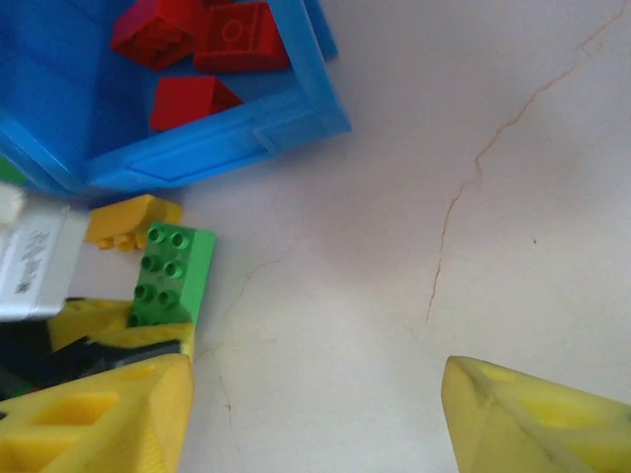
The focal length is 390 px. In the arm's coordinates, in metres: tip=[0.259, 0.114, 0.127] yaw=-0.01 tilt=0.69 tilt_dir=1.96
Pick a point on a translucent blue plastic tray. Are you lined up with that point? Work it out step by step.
Translucent blue plastic tray: pixel (77, 101)
Spot straight below the gripper: (383, 335)
Error right in the image ≈ -0.157 m
Error up in the image ≈ 0.124 m
Image right, in the arm's axes = (cos(yaw), sin(yaw)) = (cos(-0.01), sin(-0.01)) = (1.000, -0.010)
Image up, in the arm's axes = (-sin(yaw), cos(yaw)) = (0.010, 1.000)
Move = error right × image right + error up × image up = -0.157 × (1.000, -0.010) + 0.124 × (0.010, 1.000) = (-0.156, 0.126) m
Goal = tip + move = (0.259, 0.114) + (-0.156, 0.126) = (0.103, 0.240) m
Length of the move = √((-0.156)² + 0.126²) = 0.201 m
Lined up (within 0.02 m)? 0.201 ≥ 0.02, so no
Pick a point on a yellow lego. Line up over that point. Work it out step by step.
Yellow lego: pixel (119, 226)
Spot straight below the gripper: (383, 335)
Error right in the image ≈ -0.145 m
Error up in the image ≈ 0.059 m
Image right, in the arm's axes = (cos(yaw), sin(yaw)) = (cos(-0.01), sin(-0.01)) = (1.000, -0.010)
Image up, in the arm's axes = (-sin(yaw), cos(yaw)) = (0.010, 1.000)
Move = error right × image right + error up × image up = -0.145 × (1.000, -0.010) + 0.059 × (0.010, 1.000) = (-0.144, 0.060) m
Goal = tip + move = (0.259, 0.114) + (-0.144, 0.060) = (0.115, 0.174) m
Length of the move = √((-0.144)² + 0.060²) = 0.156 m
Lined up already (within 0.02 m)? 0.156 ≥ 0.02, so no
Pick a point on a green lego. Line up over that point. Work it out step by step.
Green lego: pixel (170, 290)
Spot straight below the gripper: (383, 335)
Error right in the image ≈ -0.111 m
Error up in the image ≈ 0.022 m
Image right, in the arm's axes = (cos(yaw), sin(yaw)) = (cos(-0.01), sin(-0.01)) = (1.000, -0.010)
Image up, in the arm's axes = (-sin(yaw), cos(yaw)) = (0.010, 1.000)
Move = error right × image right + error up × image up = -0.111 × (1.000, -0.010) + 0.022 × (0.010, 1.000) = (-0.111, 0.023) m
Goal = tip + move = (0.259, 0.114) + (-0.111, 0.023) = (0.148, 0.137) m
Length of the move = √((-0.111)² + 0.023²) = 0.113 m
Lined up already (within 0.02 m)? 0.113 ≥ 0.02, so no
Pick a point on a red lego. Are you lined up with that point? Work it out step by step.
Red lego: pixel (240, 38)
Spot straight below the gripper: (383, 335)
Error right in the image ≈ -0.075 m
Error up in the image ≈ 0.166 m
Image right, in the arm's axes = (cos(yaw), sin(yaw)) = (cos(-0.01), sin(-0.01)) = (1.000, -0.010)
Image up, in the arm's axes = (-sin(yaw), cos(yaw)) = (0.010, 1.000)
Move = error right × image right + error up × image up = -0.075 × (1.000, -0.010) + 0.166 × (0.010, 1.000) = (-0.073, 0.167) m
Goal = tip + move = (0.259, 0.114) + (-0.073, 0.167) = (0.186, 0.281) m
Length of the move = √((-0.073)² + 0.167²) = 0.182 m
Lined up (within 0.02 m)? 0.182 ≥ 0.02, so no
